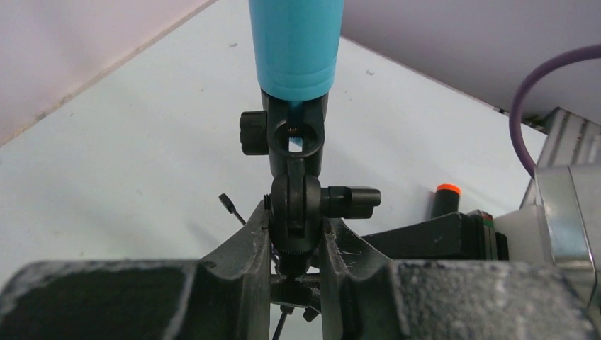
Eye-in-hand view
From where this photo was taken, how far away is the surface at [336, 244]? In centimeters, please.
9.2 centimetres
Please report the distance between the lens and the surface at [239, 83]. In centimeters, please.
55.5 centimetres
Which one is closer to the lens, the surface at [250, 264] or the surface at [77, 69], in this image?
the surface at [250, 264]
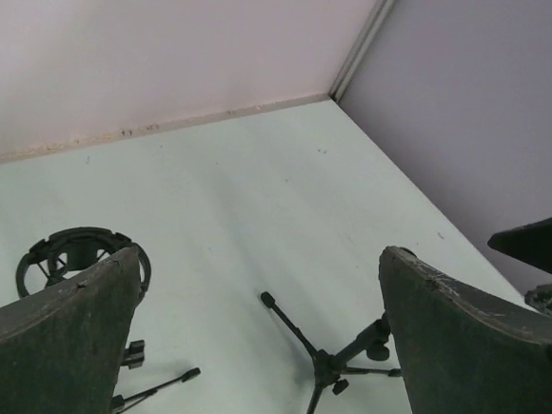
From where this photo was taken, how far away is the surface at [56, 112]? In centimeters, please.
56.7 centimetres
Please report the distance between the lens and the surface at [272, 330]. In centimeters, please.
53.3 centimetres
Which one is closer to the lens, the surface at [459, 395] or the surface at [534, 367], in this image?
the surface at [534, 367]
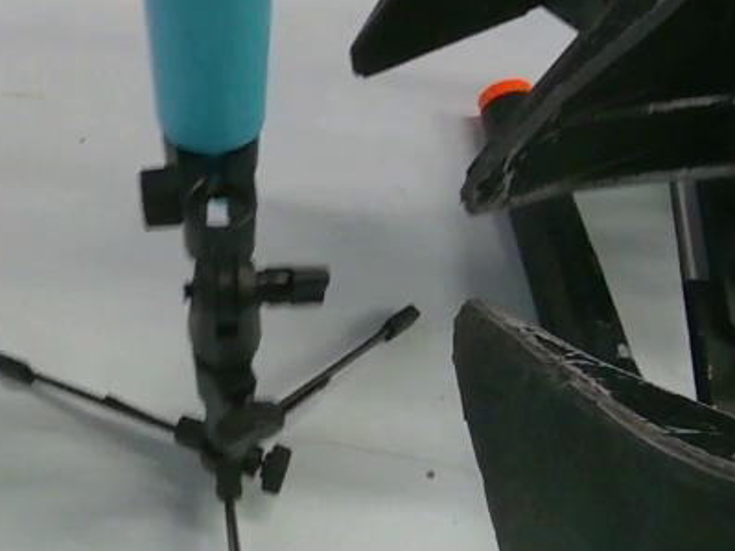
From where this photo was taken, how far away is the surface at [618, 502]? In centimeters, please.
9.4 centimetres
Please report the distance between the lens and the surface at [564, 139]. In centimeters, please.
23.2 centimetres
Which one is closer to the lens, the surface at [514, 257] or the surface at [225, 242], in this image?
the surface at [225, 242]
